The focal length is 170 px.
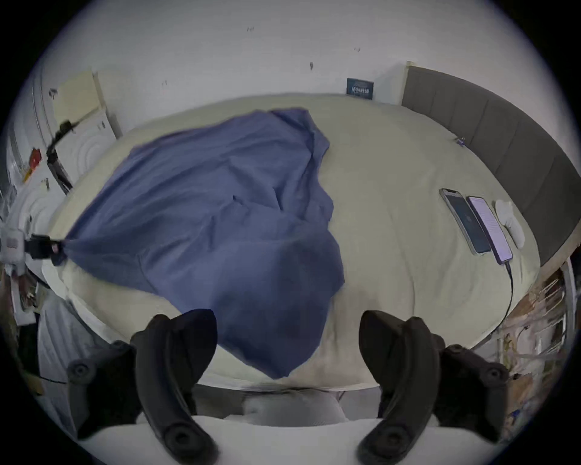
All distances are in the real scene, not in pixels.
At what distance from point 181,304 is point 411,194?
1.183ft

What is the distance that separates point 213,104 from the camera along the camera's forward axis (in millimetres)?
518

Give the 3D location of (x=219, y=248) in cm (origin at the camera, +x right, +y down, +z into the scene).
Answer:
(-9.0, 1.9, 20.6)

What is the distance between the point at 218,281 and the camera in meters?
0.18

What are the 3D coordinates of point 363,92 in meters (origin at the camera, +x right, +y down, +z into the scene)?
(0.463, -0.887, 0.782)

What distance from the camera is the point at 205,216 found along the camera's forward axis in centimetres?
23.6

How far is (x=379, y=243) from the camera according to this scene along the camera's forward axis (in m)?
0.18

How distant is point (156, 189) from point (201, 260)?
19.0 cm

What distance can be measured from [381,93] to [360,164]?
104.4cm

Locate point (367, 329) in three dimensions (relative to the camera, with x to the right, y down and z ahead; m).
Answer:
(0.052, 0.065, 0.096)

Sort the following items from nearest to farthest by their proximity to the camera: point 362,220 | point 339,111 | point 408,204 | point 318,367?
point 318,367
point 362,220
point 408,204
point 339,111

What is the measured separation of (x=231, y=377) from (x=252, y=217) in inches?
7.49

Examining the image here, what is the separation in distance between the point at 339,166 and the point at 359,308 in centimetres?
20.4

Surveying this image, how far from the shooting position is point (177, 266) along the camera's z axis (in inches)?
7.51

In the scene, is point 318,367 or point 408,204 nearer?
point 318,367

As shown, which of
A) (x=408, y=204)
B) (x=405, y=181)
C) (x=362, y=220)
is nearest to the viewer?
(x=362, y=220)

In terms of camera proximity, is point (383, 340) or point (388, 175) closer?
point (383, 340)

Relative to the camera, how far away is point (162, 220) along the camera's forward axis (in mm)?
229

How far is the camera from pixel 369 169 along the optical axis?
0.25 m

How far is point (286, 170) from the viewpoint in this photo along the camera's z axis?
0.758 ft

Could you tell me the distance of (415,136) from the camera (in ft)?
1.24

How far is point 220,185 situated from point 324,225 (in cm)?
17.3
